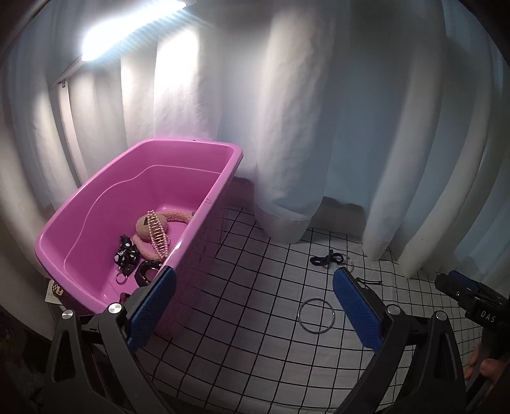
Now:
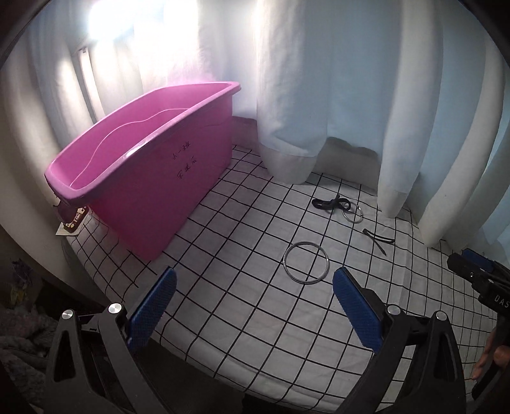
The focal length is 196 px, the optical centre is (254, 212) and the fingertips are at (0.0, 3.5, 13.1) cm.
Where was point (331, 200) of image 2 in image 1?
[327, 256]
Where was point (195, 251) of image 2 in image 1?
[218, 323]
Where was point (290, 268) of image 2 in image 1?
[305, 323]
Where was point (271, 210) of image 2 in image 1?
[277, 273]
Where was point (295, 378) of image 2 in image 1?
[328, 404]
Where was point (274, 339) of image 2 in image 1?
[306, 381]
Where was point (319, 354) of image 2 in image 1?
[341, 382]
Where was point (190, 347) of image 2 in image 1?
[240, 405]
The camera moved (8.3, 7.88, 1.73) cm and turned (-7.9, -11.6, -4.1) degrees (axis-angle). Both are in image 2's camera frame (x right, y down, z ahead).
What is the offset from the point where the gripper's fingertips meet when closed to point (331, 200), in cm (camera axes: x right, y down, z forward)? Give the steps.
Same point in image 1: (327, 256)
Lens distortion: small
Without the rotation = (327, 256) rotated by (7.9, 11.6, 4.1) degrees = (371, 238)
Shift in x = 371 - 331 = 40 px
Pixels from centre = 371 - 254 = 117 px
Depth = (focal length × move right - pixels from centre × move ahead) / shift = (196 × 8.3 - 117 × 1.73) / 40 = (1626.8 - 202.41) / 40 = 1424.39 / 40 = 35.6 cm
Right of the camera ≈ 14.8 cm
Down from the camera ≈ -2.3 cm
From the fingertips = (right, down, depth) - fingertips = (14.8, -2.3, 35.6) - (0.0, 3.5, 13.1) = (14.8, -5.8, 22.5) cm
Between the fingers? no
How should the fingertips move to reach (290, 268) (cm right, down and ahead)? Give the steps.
Same point in image 1: (305, 323)
Lens distortion: too large to triangulate
Depth ≈ 28.1 cm
Right of the camera ≈ 5.3 cm
Down from the camera ≈ 8.3 cm
From the fingertips = (right, down, depth) - fingertips = (5.3, 8.3, 28.1) - (0.0, 3.5, 13.1) = (5.3, 4.8, 15.0) cm
Between the fingers? no
